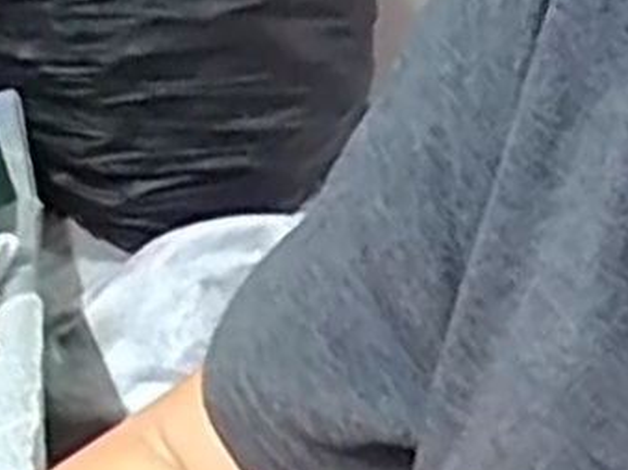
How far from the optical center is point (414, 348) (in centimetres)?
28.6

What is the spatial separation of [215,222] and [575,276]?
21.24 inches

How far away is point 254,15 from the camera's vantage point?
78.9 cm

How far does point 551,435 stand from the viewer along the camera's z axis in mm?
232

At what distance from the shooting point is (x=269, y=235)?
0.792 metres

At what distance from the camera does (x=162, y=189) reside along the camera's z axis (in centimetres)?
77.2

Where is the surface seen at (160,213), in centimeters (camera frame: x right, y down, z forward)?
(-8.6, -1.2, 77.1)

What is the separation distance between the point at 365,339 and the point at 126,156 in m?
0.488

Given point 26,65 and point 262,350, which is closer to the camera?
point 262,350

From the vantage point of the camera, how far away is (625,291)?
0.226 metres

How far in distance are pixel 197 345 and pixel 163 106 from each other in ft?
0.446

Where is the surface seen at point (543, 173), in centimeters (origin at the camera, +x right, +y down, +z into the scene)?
(4.1, -1.1, 25.3)

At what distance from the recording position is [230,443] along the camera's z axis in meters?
0.317

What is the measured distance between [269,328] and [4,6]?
1.526ft

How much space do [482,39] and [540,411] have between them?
0.078m

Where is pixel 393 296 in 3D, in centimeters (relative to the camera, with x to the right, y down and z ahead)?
(1.6, 1.3, 29.0)

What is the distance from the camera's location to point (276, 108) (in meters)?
0.798

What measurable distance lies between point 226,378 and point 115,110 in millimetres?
458

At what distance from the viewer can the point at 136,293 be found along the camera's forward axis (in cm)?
74.1
